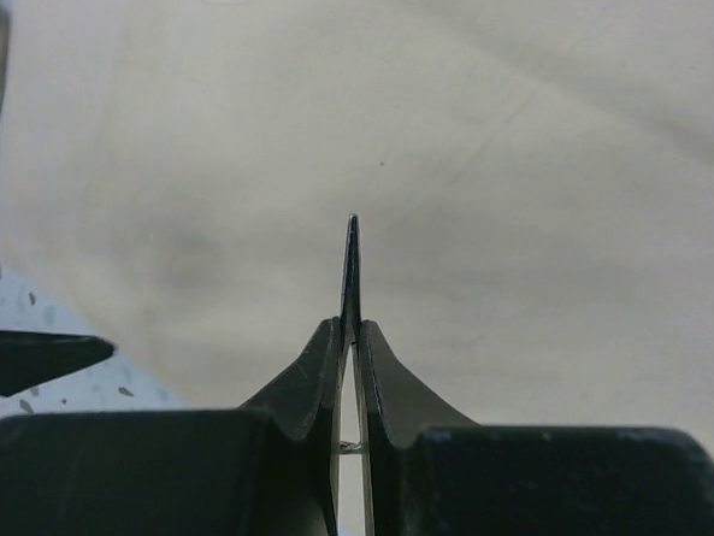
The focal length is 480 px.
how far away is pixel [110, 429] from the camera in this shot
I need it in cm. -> 3.3 centimetres
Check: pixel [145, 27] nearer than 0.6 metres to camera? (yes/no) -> yes
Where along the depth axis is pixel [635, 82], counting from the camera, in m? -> 0.195 metres
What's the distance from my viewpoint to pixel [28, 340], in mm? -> 171 millimetres
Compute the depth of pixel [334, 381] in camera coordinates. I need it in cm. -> 9.6 centimetres
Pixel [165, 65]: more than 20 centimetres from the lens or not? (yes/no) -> yes
